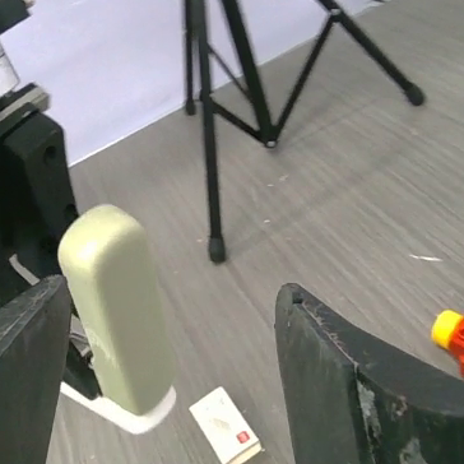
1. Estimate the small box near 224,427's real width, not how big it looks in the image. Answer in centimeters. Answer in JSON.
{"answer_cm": 3.0}
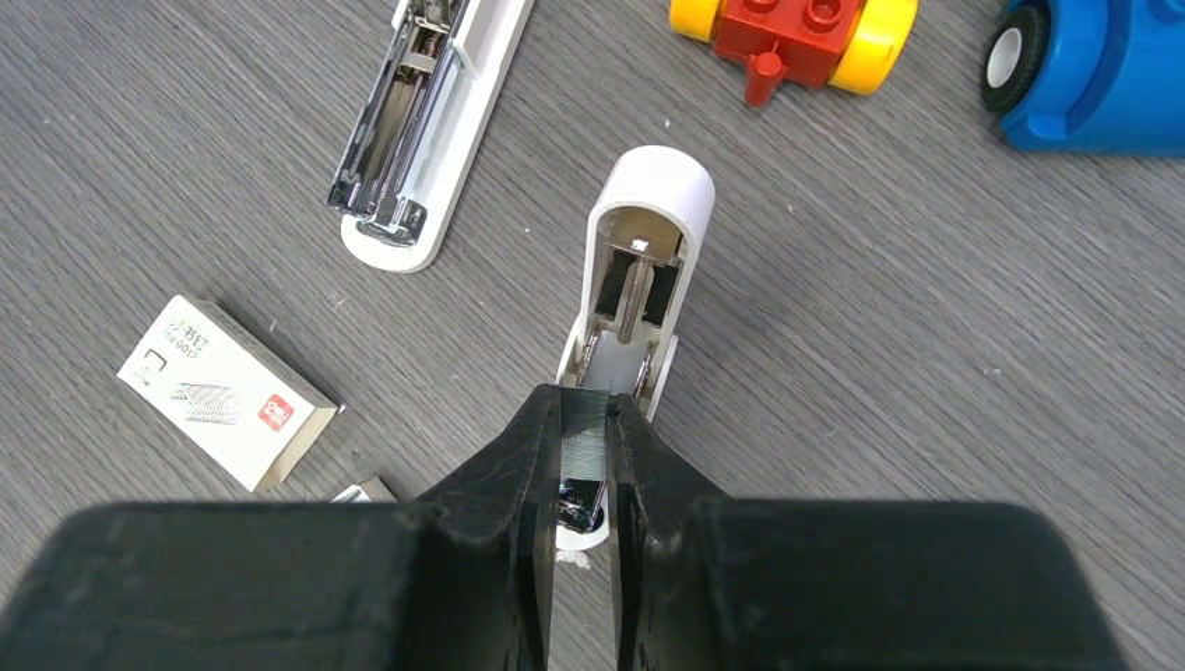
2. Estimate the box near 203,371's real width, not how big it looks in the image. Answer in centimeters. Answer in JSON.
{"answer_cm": 3.2}
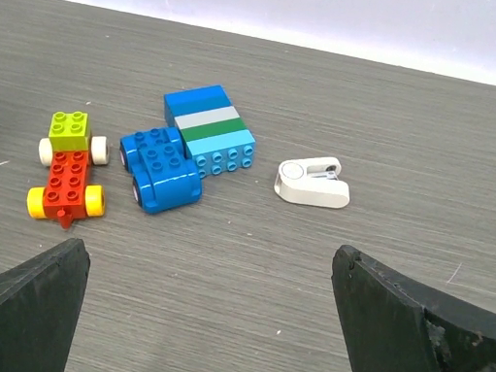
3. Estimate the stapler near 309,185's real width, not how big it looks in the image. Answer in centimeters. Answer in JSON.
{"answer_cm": 4.4}
